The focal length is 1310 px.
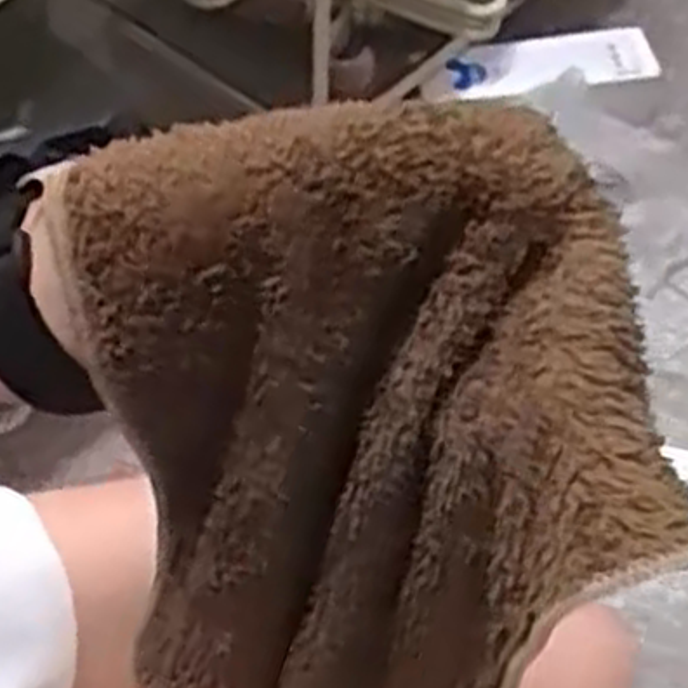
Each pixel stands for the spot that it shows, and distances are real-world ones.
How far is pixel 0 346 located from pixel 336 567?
0.12m

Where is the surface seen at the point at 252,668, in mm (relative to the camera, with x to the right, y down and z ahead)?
(-30, 108, 434)

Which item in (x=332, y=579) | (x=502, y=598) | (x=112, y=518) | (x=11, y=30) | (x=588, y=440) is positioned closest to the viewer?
(x=588, y=440)

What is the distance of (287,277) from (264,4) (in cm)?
98.4

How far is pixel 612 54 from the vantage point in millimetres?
1331

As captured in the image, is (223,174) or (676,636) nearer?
(223,174)

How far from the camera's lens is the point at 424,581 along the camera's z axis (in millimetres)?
380

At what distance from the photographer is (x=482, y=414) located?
1.086 feet

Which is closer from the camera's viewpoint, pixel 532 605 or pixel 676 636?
pixel 532 605

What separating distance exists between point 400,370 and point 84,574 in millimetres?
302

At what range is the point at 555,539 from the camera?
1.024 feet

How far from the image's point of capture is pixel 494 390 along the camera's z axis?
328mm

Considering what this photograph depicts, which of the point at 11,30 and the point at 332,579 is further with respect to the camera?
the point at 11,30

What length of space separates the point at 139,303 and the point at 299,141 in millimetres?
59

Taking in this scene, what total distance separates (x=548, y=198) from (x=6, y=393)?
0.557 ft

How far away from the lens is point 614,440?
30.7 cm

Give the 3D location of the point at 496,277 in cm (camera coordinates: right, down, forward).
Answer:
(3.8, -1.6, 32.7)

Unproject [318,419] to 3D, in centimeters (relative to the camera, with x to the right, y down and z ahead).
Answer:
(-0.7, 2.1, 35.8)

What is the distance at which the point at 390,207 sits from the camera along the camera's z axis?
1.070ft

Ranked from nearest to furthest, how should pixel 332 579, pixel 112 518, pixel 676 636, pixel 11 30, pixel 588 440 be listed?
pixel 588 440 → pixel 332 579 → pixel 112 518 → pixel 676 636 → pixel 11 30

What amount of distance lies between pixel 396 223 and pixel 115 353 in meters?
0.09

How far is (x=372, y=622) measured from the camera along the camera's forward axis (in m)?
0.40

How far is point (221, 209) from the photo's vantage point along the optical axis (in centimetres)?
33.0
